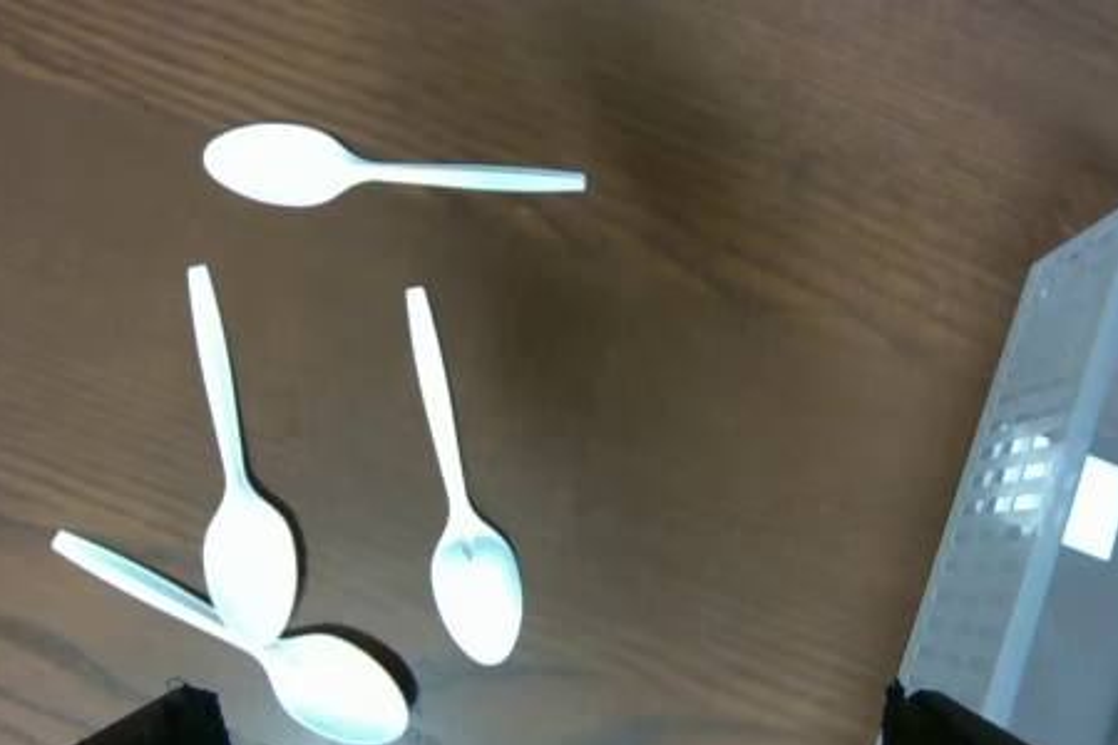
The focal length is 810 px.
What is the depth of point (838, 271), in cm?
38.7
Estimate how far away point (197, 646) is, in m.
0.340
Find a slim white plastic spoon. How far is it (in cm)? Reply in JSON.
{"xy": [334, 686], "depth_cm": 33.7}
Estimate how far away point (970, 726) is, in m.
0.079
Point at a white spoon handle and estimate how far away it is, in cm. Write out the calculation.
Location: (202, 294)
Edge pixels: (197, 266), (236, 481)
Apparent size = √((236 - 197)² + (481 - 266)²) = 219 px
Real size ≈ 9.9 cm
Depth = focal length · real size / apparent size = 810 · 9.9 / 219 = 36.6 cm
